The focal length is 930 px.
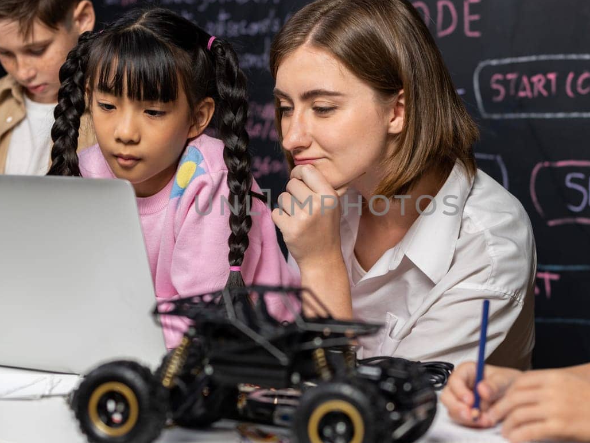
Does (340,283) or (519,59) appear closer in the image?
(340,283)

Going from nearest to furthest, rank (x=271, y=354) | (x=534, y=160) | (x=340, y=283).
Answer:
(x=271, y=354) < (x=340, y=283) < (x=534, y=160)

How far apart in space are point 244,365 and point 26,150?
1705 millimetres

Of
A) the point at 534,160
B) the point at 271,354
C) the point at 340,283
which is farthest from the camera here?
the point at 534,160

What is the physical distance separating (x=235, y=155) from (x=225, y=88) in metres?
0.14

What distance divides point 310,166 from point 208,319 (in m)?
0.69

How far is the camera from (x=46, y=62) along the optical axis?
7.43 feet

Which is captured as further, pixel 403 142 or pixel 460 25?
pixel 460 25

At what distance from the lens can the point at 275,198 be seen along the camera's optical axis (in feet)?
10.1

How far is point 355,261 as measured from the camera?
1728mm

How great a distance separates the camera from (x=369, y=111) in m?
1.54

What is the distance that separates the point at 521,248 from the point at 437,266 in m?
0.15

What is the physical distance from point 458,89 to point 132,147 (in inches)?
50.1

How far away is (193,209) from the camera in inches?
60.9

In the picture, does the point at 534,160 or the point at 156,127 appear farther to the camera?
the point at 534,160

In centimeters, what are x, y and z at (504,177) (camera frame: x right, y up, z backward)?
(56, 12, -245)

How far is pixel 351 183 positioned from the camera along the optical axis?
164cm

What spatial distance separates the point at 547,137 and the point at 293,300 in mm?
1344

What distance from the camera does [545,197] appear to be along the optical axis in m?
2.38

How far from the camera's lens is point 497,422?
3.20ft

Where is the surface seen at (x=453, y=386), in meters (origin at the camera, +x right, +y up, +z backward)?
(0.17, -0.18, -0.99)

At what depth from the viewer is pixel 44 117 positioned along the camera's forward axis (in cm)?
242

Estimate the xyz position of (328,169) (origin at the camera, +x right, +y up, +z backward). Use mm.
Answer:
(55, 87, -1538)
